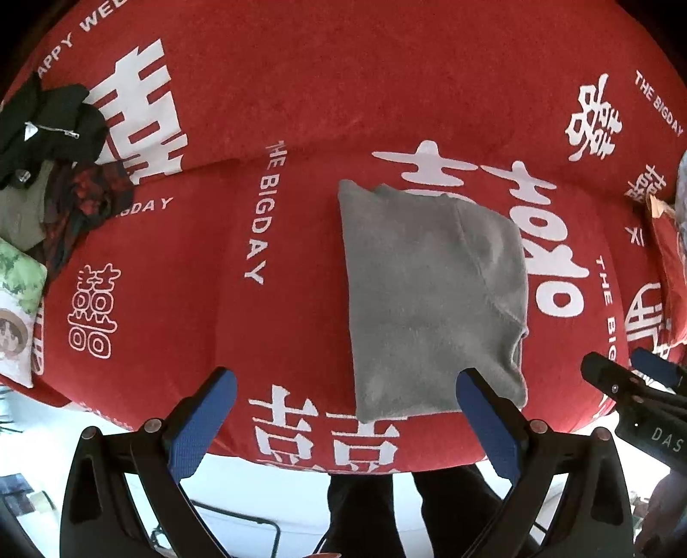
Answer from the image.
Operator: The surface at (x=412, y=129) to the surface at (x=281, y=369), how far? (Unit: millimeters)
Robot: 418 mm.
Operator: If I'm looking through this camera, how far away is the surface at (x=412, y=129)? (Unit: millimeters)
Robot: 369 mm.
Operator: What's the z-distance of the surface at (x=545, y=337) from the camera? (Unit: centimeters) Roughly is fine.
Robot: 32 cm.
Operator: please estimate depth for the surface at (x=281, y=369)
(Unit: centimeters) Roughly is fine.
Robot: 32 cm.
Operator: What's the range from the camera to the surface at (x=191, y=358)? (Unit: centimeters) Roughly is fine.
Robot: 34 cm.
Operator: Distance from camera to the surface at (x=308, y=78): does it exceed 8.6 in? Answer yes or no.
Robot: Yes.
